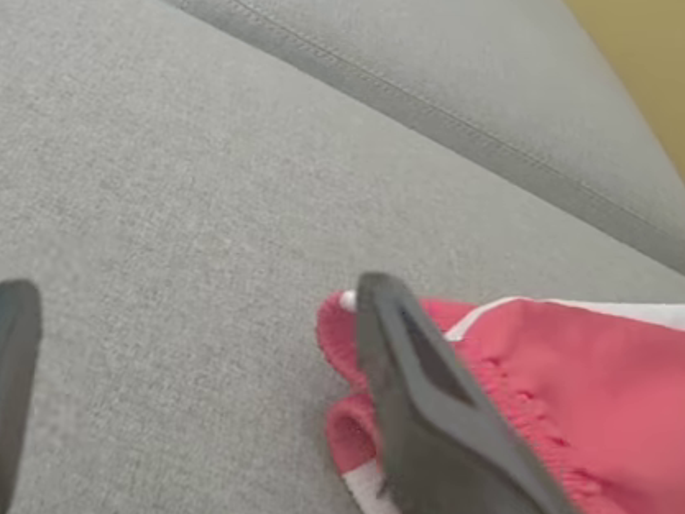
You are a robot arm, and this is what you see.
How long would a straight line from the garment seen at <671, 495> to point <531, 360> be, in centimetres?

About 5.8 centimetres

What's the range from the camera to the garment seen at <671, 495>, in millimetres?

About 273 millimetres

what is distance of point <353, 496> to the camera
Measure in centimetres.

About 23.4 centimetres

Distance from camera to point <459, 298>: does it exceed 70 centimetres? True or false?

False

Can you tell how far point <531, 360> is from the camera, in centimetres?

About 29.8 centimetres

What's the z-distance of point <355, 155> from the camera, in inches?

About 15.6 inches

